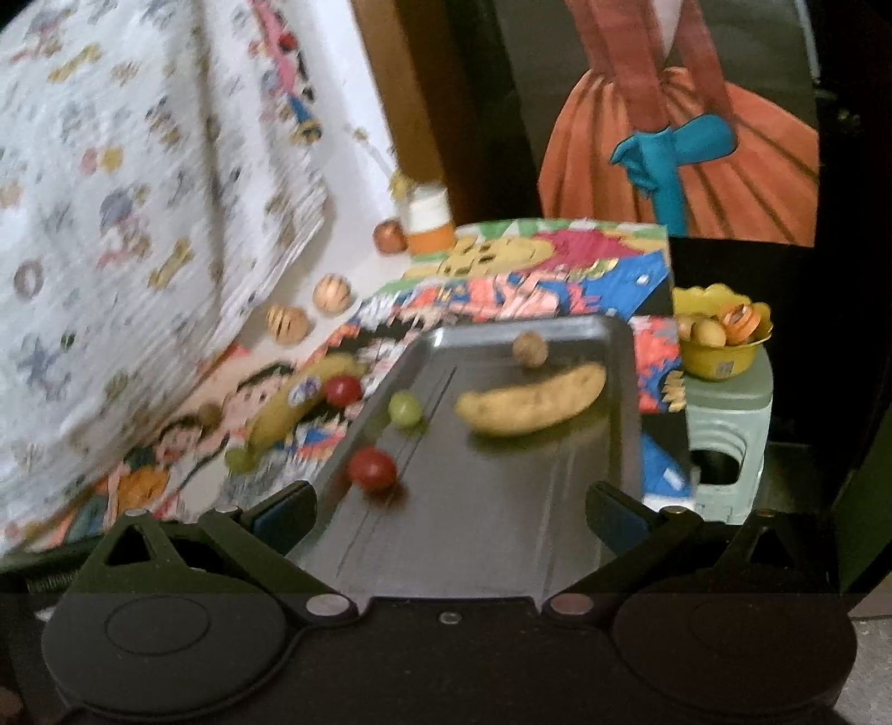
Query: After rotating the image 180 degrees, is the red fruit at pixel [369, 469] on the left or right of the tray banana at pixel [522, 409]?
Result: right
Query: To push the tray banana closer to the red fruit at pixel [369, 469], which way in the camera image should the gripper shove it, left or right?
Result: left
